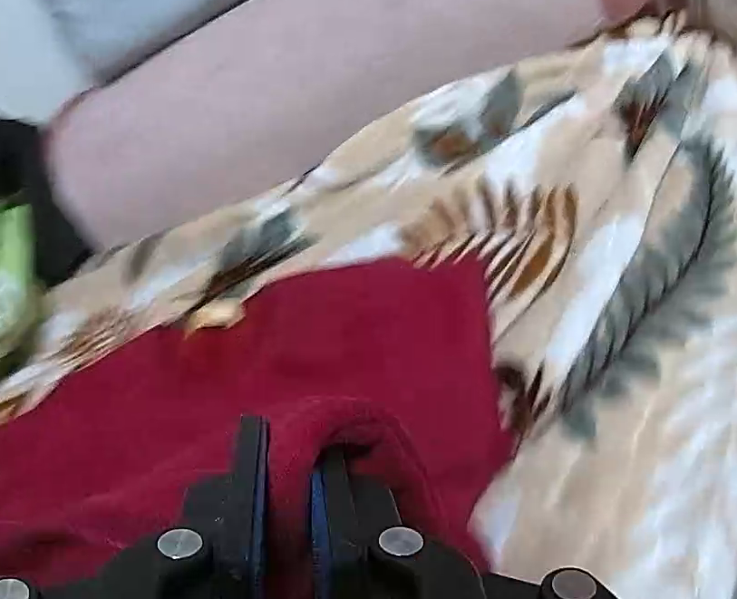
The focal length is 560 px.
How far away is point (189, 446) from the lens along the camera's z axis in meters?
0.324

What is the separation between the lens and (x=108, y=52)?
0.584 m

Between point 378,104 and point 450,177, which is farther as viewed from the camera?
point 378,104

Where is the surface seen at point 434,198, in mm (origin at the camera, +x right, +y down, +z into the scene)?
(51, -76, 419)

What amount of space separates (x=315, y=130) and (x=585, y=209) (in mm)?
281

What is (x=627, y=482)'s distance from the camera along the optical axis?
0.216 meters

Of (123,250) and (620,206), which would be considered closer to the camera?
(620,206)

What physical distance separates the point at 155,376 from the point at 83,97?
44.7 cm

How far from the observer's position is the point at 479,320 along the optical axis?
311 mm

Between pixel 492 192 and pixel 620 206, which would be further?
pixel 492 192

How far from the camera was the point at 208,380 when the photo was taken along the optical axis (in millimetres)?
385

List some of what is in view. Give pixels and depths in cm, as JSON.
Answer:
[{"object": "blanket", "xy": [722, 283], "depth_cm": 26.2}]

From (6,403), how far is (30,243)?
20.7 centimetres

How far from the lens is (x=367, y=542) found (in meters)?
0.082

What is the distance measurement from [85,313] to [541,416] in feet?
1.657

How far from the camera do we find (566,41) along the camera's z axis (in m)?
0.481

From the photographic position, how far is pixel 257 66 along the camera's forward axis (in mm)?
519

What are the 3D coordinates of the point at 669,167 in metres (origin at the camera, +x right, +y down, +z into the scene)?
(0.204, -0.085, 0.329)
